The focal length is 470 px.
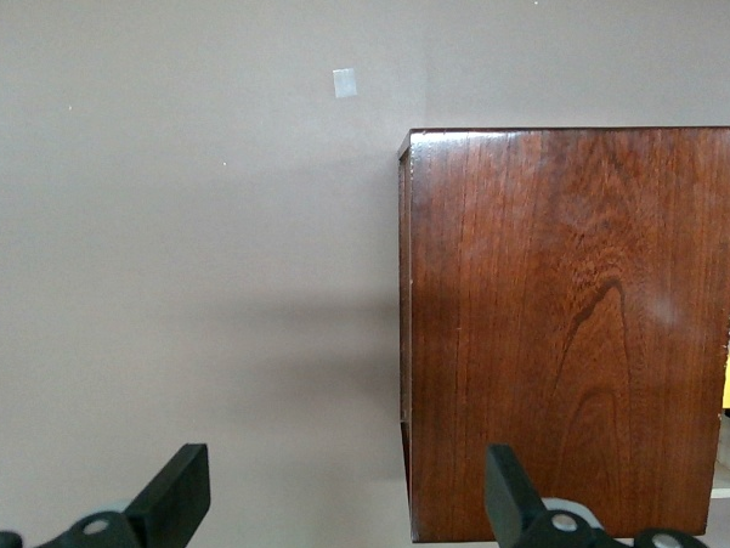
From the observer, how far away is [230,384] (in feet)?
1.969

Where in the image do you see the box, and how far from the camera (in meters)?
[567,333], 0.364 meters

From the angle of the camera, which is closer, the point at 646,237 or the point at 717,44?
the point at 646,237

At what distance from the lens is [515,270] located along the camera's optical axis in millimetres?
355

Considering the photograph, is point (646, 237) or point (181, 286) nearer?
point (646, 237)

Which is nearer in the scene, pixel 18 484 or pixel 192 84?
pixel 192 84

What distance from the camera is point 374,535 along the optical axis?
636 millimetres

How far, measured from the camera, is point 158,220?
0.564 m

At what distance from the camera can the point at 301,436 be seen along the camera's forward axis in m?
0.612

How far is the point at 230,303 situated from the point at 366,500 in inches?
12.55

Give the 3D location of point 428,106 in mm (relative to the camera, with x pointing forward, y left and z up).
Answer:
(536, -72, 191)

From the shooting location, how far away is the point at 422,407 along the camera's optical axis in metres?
0.376

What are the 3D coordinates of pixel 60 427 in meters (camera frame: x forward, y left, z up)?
(0.615, 0.396, -0.199)

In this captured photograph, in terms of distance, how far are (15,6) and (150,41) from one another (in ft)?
0.481

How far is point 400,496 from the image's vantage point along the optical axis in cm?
62.5

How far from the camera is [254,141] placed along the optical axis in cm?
54.6

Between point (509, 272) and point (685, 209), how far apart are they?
140 mm

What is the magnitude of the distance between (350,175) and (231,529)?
49.8cm
